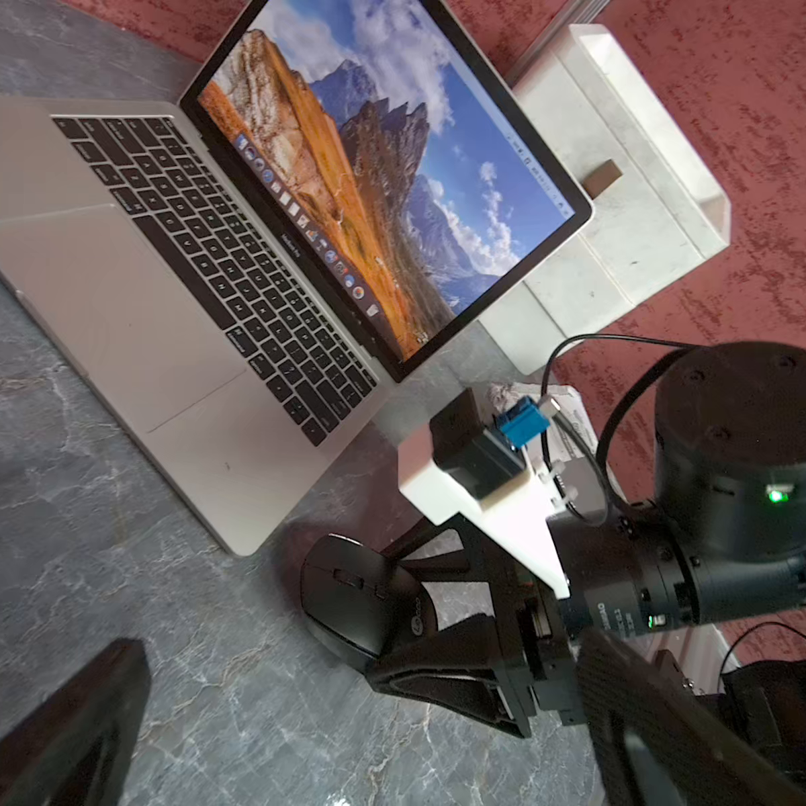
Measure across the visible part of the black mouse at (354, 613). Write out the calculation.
True size ≈ 5.8 cm
Edge pixels: (328, 647), (394, 563)
Size in pixels = √((394 - 328)² + (647 - 563)²) = 107 px
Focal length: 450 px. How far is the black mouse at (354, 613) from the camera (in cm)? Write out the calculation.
Depth = focal length · true size / size in pixels = 450 · 5.8 / 107 = 24.4 cm
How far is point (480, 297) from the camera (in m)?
0.376
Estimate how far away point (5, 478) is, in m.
0.204
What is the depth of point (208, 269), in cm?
32.9
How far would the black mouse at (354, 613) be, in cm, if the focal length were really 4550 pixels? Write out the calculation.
Depth = focal length · true size / size in pixels = 4550 · 5.8 / 107 = 246.6 cm
